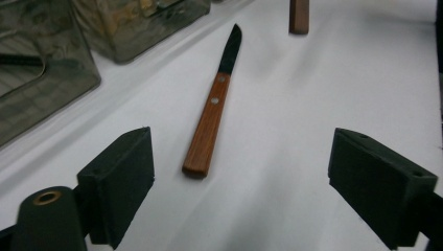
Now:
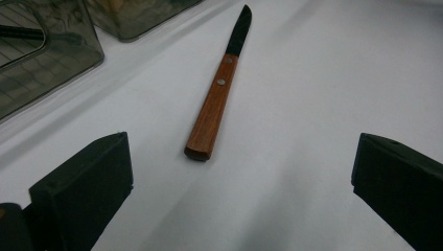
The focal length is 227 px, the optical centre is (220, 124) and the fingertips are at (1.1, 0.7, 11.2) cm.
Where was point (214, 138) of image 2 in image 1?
[210, 156]
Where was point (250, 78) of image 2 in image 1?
[242, 96]
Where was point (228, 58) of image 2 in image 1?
[221, 77]
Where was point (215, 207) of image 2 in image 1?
[214, 224]
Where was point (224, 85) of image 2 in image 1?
[217, 103]
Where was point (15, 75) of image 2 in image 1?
[15, 102]
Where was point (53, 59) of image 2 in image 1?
[52, 84]
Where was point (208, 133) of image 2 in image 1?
[204, 151]
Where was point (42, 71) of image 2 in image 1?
[41, 97]
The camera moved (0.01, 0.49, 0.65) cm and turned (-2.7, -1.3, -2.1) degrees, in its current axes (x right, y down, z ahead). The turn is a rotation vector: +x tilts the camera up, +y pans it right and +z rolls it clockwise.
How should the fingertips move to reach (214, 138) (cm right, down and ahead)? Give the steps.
Same point in image 1: (210, 156)
Lens distortion: small
With the camera's turn undone = (210, 156) rotated by (2.7, 1.3, 2.1) degrees = (214, 145)
Parallax in y = 145 - 138 = 7 px, too small to triangulate
Estimated depth ≈ 13.9 cm
Right of the camera = (x - centre x) · depth / focal length = (214 - 220) · 13.9 / 227 = -0.4 cm
Down from the camera = (y - centre y) · depth / focal length = (138 - 124) · 13.9 / 227 = 0.9 cm
Offset = (right, down, depth) - fingertips = (-0.4, 0.9, 13.9) - (1.1, 0.7, 11.2) = (-1.5, 0.2, 2.7) cm
Is that point where the fingertips would close? no
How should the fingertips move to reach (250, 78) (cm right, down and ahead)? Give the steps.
Same point in image 1: (242, 96)
Lens distortion: small
With the camera's turn undone = (242, 96) rotated by (2.7, 1.3, 2.1) degrees = (249, 86)
Parallax in y = 86 - 78 = 8 px, too small to triangulate
Estimated depth ≈ 18.5 cm
Right of the camera = (x - centre x) · depth / focal length = (250 - 220) · 18.5 / 227 = 2.4 cm
Down from the camera = (y - centre y) · depth / focal length = (78 - 124) · 18.5 / 227 = -3.7 cm
Offset = (right, down, depth) - fingertips = (2.4, -3.7, 18.5) - (1.1, 0.7, 11.2) = (1.3, -4.4, 7.3) cm
Is that point where the fingertips would close? no
